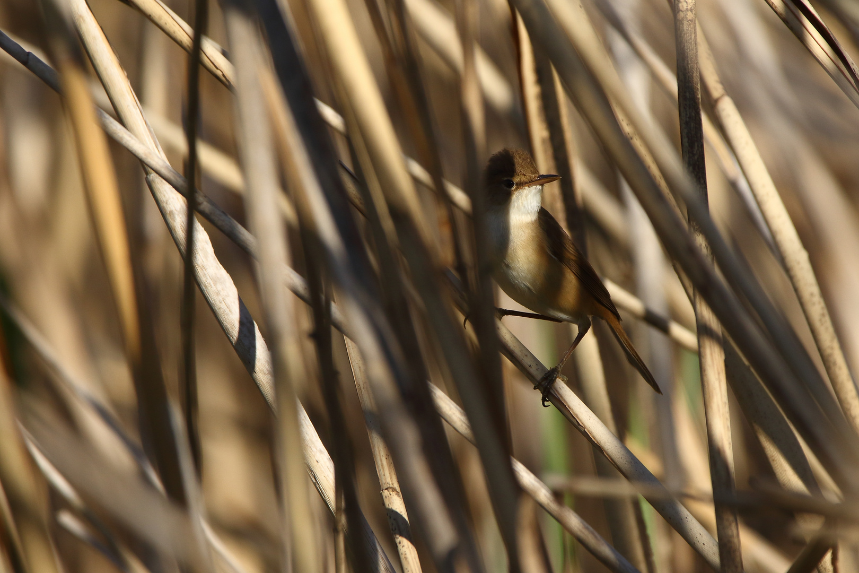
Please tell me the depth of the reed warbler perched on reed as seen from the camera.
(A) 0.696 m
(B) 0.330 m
(B) 0.330 m
